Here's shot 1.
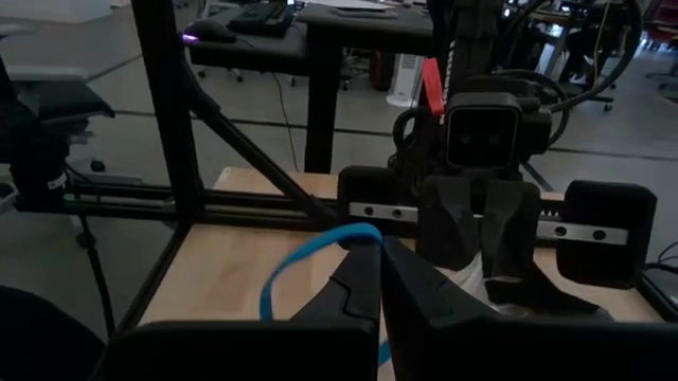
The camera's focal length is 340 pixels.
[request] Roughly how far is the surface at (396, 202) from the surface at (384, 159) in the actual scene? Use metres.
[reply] 2.16 m.
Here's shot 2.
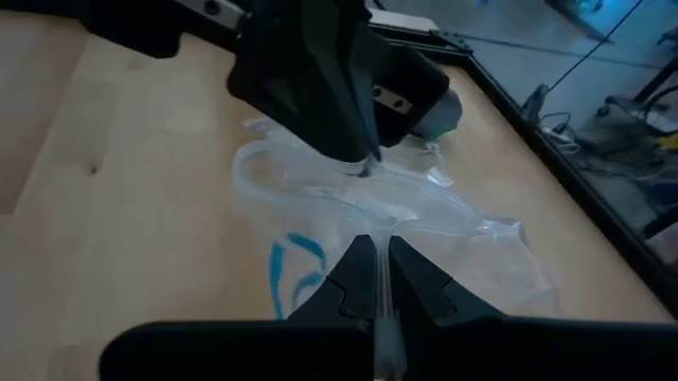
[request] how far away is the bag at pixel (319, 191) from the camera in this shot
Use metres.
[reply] 0.30 m.
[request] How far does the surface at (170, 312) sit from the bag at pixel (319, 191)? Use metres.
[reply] 0.14 m.
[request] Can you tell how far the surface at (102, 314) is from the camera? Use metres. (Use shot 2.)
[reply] 0.20 m.
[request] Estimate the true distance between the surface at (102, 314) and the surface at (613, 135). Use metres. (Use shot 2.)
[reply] 2.77 m.
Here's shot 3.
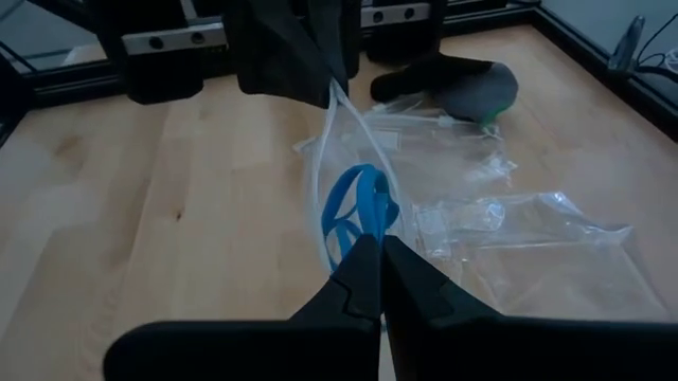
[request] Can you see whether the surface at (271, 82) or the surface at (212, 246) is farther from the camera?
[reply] The surface at (212, 246).
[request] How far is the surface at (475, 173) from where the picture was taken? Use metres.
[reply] 0.32 m.
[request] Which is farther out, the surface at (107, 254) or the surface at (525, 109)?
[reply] The surface at (525, 109).
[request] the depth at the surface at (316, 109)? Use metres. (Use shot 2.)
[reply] 0.15 m.
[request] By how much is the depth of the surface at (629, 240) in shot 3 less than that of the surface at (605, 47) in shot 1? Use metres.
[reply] 3.37 m.
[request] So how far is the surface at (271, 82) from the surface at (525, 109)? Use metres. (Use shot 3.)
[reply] 0.31 m.
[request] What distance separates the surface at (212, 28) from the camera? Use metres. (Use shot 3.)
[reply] 0.18 m.
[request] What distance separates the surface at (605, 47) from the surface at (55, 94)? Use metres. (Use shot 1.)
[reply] 4.69 m.
